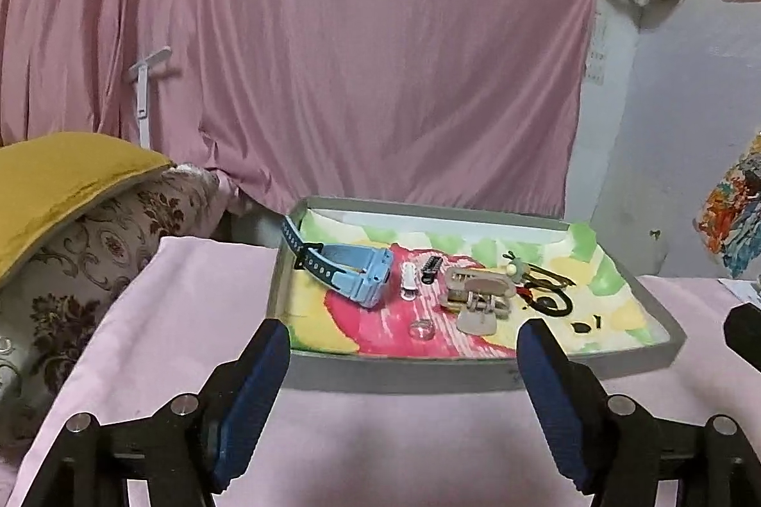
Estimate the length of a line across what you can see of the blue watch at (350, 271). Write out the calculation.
Actual span ≈ 7.4 cm
Opposite edges: (296, 255), (387, 282)
Span in the image = sqrt((387 - 296)^2 + (282 - 255)^2) = 95 px
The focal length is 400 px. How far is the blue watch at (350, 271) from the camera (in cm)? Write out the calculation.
Distance from the camera = focal length * actual span / span in the image = 400 * 7.4 / 95 = 31.2 cm
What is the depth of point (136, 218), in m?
0.636
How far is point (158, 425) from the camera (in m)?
0.063
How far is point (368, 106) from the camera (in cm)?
123.3
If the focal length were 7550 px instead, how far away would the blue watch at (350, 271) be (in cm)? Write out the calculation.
Distance from the camera = focal length * actual span / span in the image = 7550 * 7.4 / 95 = 588.1 cm
